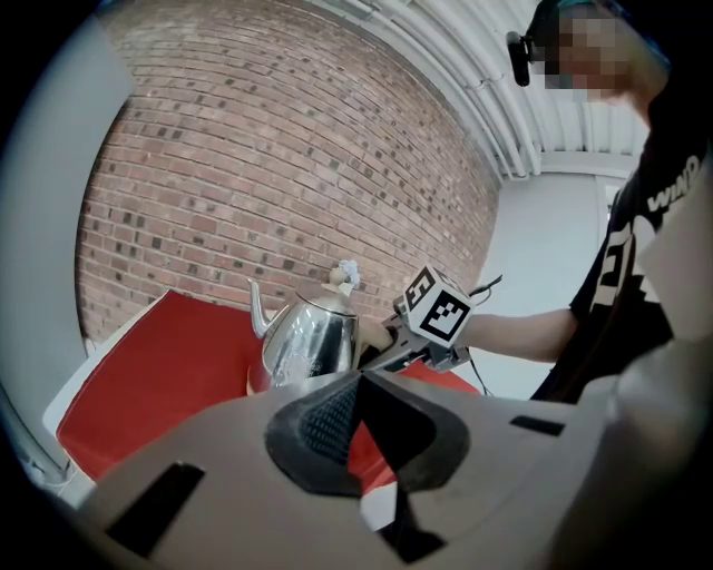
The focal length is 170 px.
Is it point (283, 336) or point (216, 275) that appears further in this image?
point (216, 275)

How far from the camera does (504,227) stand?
4.606 feet

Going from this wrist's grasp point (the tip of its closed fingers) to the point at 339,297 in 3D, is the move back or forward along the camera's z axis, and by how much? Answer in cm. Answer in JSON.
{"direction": "forward", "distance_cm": 11.0}

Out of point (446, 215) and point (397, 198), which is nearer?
point (397, 198)

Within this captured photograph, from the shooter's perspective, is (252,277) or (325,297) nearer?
(325,297)

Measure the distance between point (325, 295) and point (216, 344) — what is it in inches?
16.07

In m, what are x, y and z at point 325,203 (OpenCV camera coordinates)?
(-0.136, -0.350, 0.667)

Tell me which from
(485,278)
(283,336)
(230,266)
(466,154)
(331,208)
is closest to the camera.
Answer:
(283,336)

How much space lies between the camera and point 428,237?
101.0 cm

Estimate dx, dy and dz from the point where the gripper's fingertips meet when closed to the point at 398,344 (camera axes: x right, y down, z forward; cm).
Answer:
(4.9, 3.1, 11.7)

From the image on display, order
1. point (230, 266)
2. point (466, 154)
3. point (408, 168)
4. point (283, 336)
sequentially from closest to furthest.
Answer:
point (283, 336)
point (230, 266)
point (408, 168)
point (466, 154)

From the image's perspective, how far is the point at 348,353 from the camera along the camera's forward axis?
0.690 feet

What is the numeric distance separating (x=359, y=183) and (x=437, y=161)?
0.642m

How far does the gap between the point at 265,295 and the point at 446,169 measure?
1.343 meters

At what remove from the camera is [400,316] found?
255 millimetres

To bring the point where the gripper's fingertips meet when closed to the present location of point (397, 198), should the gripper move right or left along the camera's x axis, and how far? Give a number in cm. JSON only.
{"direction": "right", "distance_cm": 20.2}

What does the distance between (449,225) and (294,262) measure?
106.4 centimetres

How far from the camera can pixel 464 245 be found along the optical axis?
4.050 ft

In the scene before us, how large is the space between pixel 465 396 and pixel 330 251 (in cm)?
72.3

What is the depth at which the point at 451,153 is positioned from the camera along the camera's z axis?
944mm

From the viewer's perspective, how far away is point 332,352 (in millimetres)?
199

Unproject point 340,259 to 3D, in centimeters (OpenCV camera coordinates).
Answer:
(-8.1, -11.7, 77.0)

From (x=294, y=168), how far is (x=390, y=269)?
0.680 meters

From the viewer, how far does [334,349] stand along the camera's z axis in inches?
7.86

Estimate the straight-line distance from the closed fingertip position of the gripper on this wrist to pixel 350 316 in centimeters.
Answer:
10.7

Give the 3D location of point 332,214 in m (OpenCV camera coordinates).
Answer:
(-0.110, -0.309, 0.694)

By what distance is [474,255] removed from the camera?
4.457 feet
